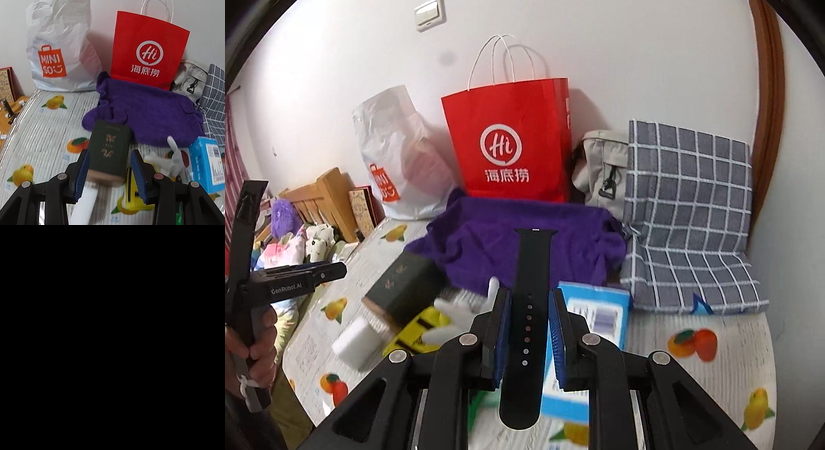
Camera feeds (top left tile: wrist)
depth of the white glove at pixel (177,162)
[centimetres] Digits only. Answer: 24.5
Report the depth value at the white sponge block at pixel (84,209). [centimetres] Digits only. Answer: 17.2
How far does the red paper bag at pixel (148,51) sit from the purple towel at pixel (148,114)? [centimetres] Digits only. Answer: 19.7
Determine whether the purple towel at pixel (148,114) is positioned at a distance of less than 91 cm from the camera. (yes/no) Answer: yes
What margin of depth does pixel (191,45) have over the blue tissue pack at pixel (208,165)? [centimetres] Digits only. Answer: 18.2
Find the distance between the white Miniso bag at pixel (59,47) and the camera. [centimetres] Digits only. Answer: 25.9
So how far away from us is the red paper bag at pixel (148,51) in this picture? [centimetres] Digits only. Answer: 34.0
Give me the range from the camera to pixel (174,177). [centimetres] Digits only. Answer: 23.5
